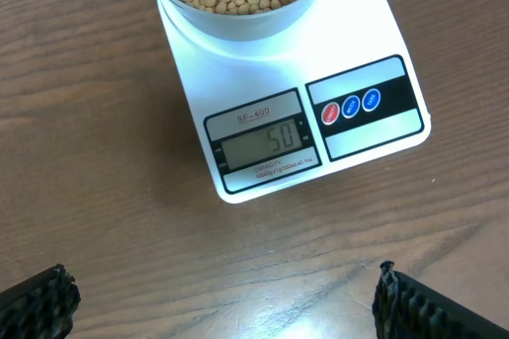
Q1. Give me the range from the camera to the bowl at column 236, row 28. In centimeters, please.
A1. 18.2 centimeters

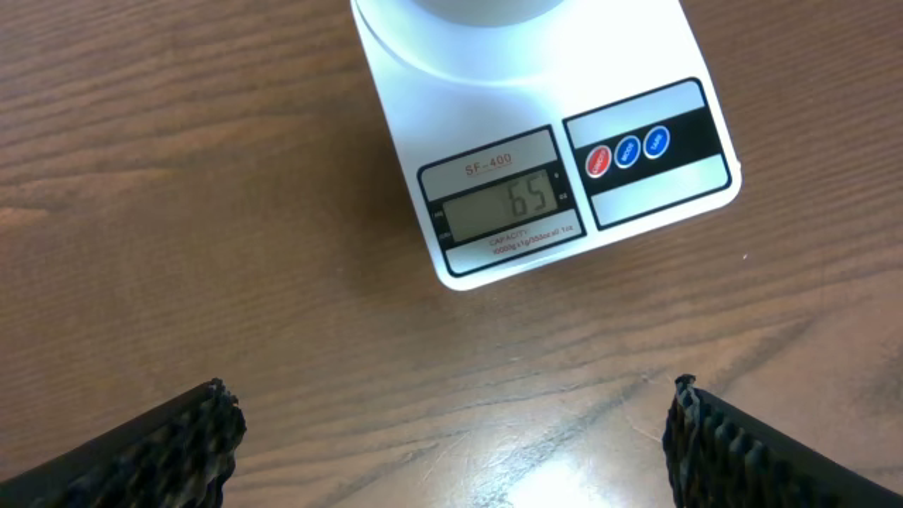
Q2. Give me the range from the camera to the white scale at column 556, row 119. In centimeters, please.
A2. 21.6 centimeters

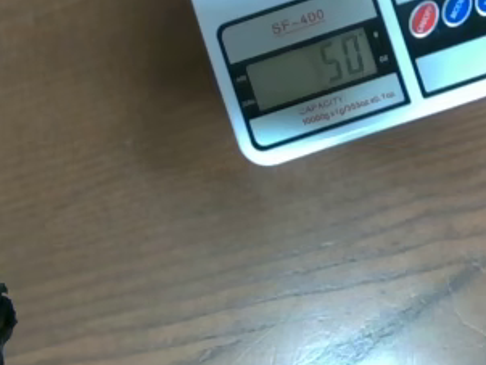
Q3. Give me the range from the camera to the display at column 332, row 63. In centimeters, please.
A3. 21.7 centimeters

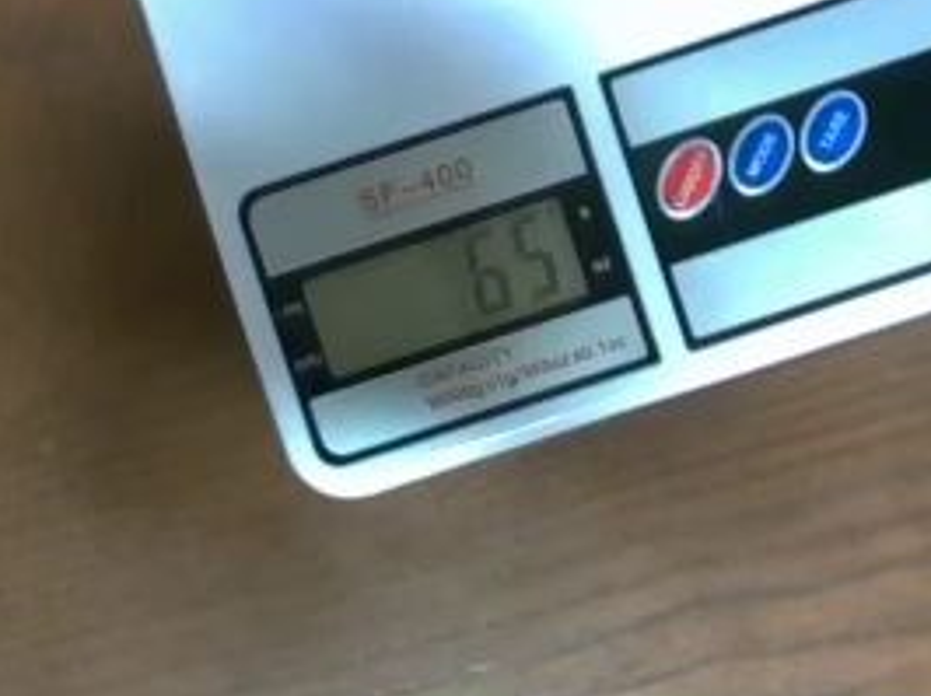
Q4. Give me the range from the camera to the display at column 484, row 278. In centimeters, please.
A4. 21.7 centimeters

